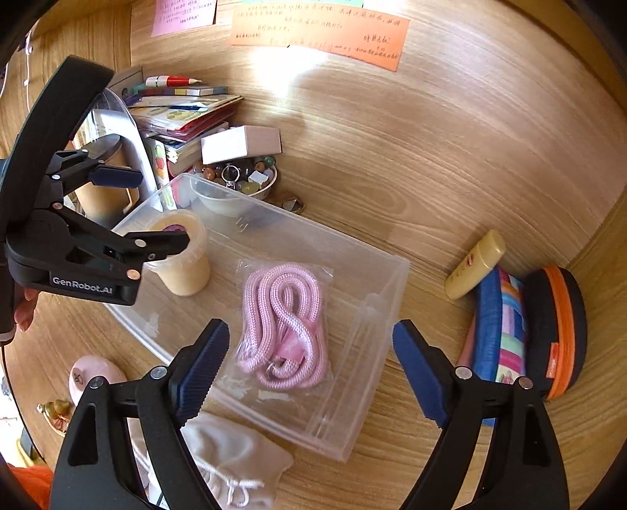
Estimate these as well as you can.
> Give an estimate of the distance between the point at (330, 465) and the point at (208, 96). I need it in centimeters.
The distance from the point at (330, 465) to the point at (208, 96) is 40.4 centimeters.
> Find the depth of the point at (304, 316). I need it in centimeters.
The distance from the camera to the point at (304, 316) is 20.9 centimeters.
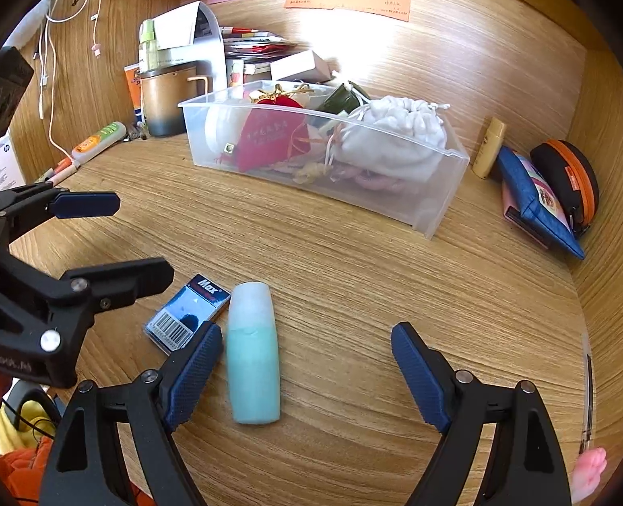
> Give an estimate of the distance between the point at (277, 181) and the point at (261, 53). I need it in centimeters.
The distance from the point at (277, 181) to the point at (261, 53) is 23.6 centimeters.
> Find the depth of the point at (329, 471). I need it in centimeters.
The distance from the camera to the point at (329, 471) is 7.7 centimeters.
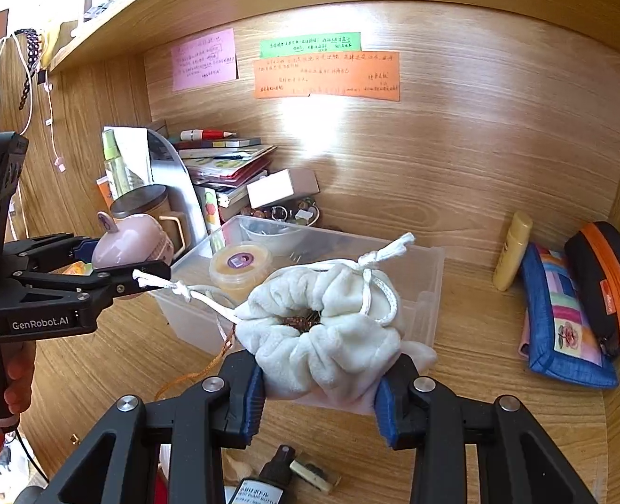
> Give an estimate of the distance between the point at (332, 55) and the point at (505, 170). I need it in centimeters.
The distance from the point at (332, 55) to the point at (505, 170) is 25.7 centimeters.
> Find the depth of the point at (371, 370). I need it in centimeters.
The distance from the camera to the point at (371, 370) is 7.7 centimeters.
